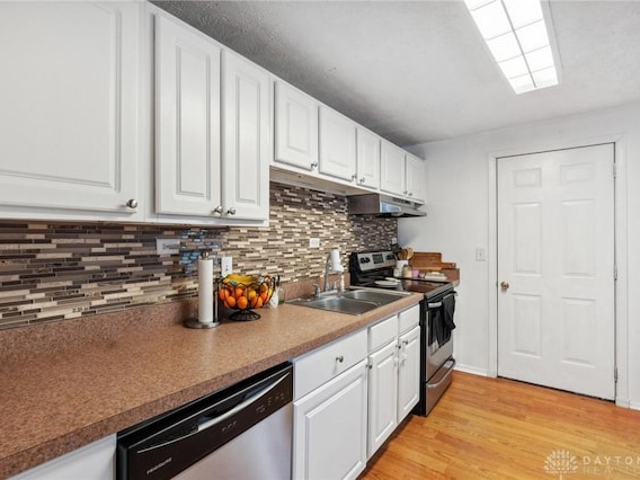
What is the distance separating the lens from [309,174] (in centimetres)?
184

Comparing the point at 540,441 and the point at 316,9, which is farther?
the point at 540,441

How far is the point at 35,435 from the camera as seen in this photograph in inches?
25.2

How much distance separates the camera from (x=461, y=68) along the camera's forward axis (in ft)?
6.39

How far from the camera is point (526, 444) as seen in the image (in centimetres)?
212

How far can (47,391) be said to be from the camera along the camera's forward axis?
826 millimetres

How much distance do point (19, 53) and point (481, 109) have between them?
2745 mm

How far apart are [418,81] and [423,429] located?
7.45 ft

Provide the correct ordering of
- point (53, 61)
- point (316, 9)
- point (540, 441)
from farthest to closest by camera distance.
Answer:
point (540, 441)
point (316, 9)
point (53, 61)

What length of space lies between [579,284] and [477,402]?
129 cm

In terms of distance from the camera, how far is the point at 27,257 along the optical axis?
1.08m

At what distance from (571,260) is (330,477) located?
2605mm

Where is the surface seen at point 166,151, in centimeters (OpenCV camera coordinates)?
(-55, -31, 115)

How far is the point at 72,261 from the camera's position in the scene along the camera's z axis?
118 centimetres

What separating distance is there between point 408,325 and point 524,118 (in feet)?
6.74

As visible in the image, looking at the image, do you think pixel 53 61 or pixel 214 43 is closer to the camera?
pixel 53 61

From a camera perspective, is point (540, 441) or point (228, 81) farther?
point (540, 441)

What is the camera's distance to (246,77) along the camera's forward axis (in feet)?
4.76

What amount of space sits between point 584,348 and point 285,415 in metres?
2.78

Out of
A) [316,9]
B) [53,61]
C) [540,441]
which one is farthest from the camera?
[540,441]

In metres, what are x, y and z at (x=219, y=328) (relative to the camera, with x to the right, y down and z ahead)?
(-0.44, 0.39, 1.42)

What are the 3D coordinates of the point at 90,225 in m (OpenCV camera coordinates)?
(-0.87, -0.05, 1.22)

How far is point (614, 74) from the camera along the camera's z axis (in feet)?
6.89
